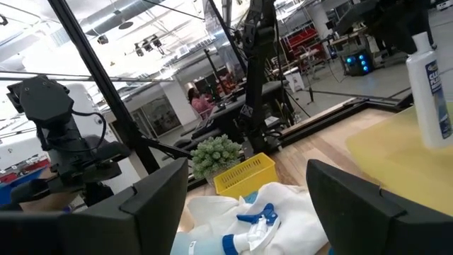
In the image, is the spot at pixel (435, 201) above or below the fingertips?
Below.
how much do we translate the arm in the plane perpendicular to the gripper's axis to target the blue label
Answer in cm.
29.2 centimetres to the right / 2.3 centimetres up.
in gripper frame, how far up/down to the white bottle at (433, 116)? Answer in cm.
5.0 centimetres down.
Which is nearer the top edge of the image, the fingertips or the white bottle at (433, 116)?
The white bottle at (433, 116).
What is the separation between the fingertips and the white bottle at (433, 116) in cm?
39.2 centimetres.
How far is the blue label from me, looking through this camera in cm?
33.9 centimetres.
